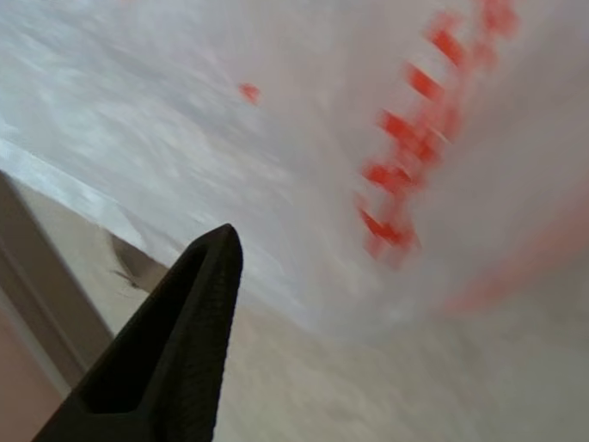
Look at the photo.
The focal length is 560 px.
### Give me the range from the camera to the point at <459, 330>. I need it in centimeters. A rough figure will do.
Roughly 24 centimeters.

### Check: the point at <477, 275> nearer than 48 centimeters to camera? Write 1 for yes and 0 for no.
1

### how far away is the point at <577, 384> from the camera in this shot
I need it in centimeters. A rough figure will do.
Roughly 21 centimeters.

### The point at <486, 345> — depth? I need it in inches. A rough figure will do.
Roughly 9 inches.

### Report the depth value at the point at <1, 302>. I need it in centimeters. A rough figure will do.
Roughly 36 centimeters.

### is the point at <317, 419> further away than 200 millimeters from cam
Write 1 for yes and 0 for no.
1

